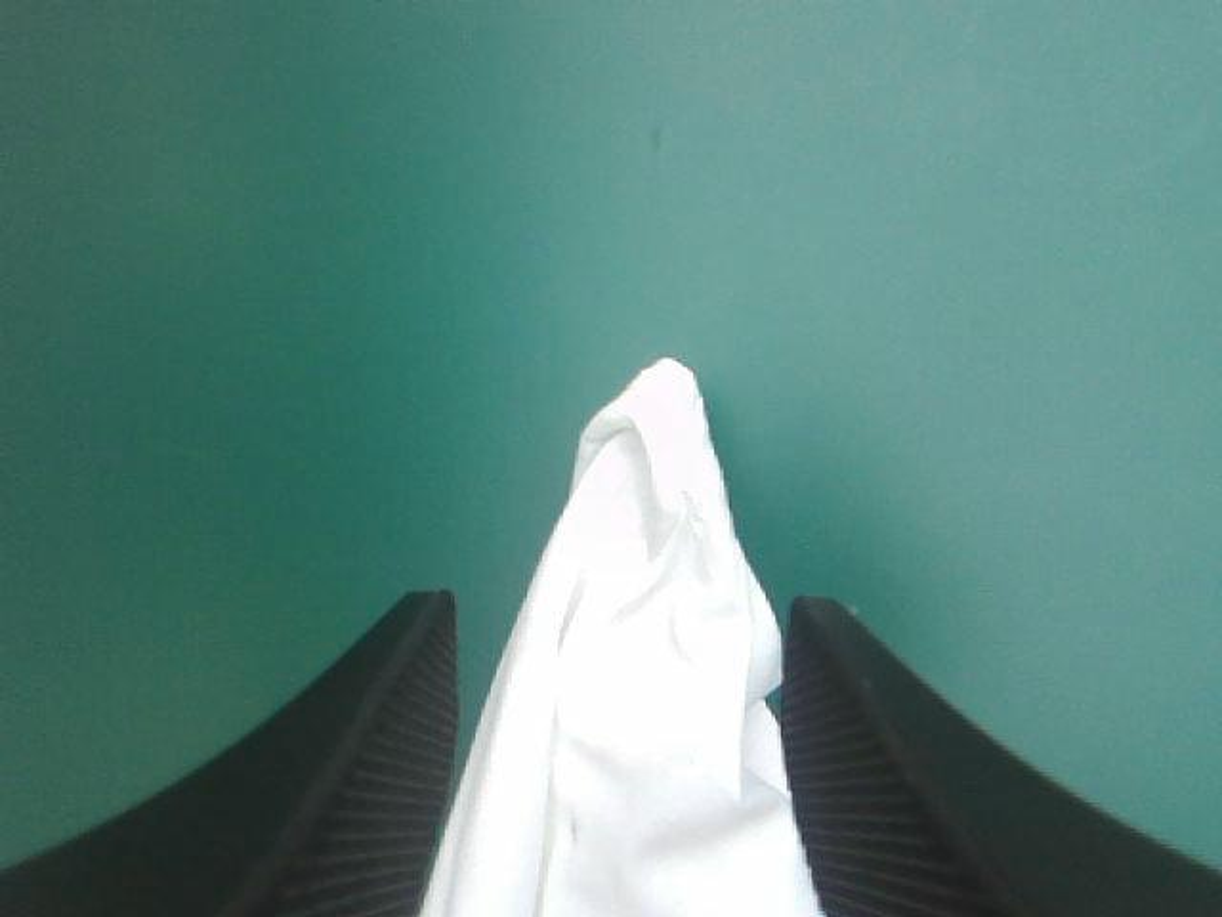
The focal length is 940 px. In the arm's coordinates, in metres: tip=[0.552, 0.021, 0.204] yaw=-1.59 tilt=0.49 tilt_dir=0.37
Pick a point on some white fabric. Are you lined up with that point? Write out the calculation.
White fabric: pixel (663, 639)
Going straight down, the gripper lands at: (700, 590)
Gap right in the picture ~ -0.009 m
Gap up in the picture ~ -0.012 m
Picture right, in the arm's axes = (cos(yaw), sin(yaw)) = (cos(-1.59), sin(-1.59)) = (-0.019, -1.000)
Picture up, in the arm's axes = (-sin(yaw), cos(yaw)) = (1.000, -0.019)
Move = gap right * picture right + gap up * picture up = -0.009 * (-0.019, -1.000) + (-0.012) * (1.000, -0.019) = (-0.012, 0.009) m
New position = tip + move = (0.552, 0.021) + (-0.012, 0.009) = (0.540, 0.030) m
Distance to move = sqrt((-0.012)**2 + 0.009**2) = 0.015 m
Lined up (within 0.02 m)? 0.015 < 0.02, so yes
